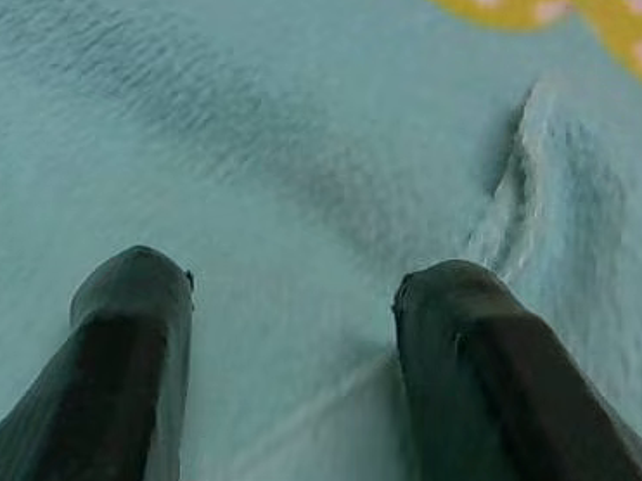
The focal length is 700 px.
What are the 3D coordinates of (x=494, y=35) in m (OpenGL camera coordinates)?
(0.041, 0.050, -0.179)

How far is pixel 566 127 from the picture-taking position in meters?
0.15

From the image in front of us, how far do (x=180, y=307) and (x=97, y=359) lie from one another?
0.02 meters

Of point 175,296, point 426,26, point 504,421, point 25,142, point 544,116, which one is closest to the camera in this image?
point 504,421

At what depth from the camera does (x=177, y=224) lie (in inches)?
4.44

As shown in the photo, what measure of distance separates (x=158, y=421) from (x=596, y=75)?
15.6 centimetres

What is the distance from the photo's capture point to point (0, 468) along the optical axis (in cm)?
6.3

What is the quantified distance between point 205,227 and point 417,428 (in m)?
0.04

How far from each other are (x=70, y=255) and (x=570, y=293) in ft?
0.27

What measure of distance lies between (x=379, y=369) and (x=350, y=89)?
6.0 cm

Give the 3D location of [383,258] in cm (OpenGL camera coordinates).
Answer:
(1.0, -0.3, -12.2)

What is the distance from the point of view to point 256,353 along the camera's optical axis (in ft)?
0.34

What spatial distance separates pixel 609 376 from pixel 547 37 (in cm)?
10.6

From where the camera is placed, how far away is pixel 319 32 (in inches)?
5.98

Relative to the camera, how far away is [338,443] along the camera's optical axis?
0.10 m

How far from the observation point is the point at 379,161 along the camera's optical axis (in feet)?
0.43

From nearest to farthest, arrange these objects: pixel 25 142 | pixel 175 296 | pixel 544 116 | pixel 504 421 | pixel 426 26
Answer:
pixel 504 421 → pixel 175 296 → pixel 25 142 → pixel 544 116 → pixel 426 26

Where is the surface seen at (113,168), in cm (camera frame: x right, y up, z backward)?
(-3.5, 1.2, -11.5)

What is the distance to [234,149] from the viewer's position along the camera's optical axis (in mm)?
124

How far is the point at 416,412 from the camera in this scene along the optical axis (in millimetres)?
105

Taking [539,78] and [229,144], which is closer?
[229,144]

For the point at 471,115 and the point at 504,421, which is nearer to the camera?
the point at 504,421

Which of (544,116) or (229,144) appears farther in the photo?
(544,116)
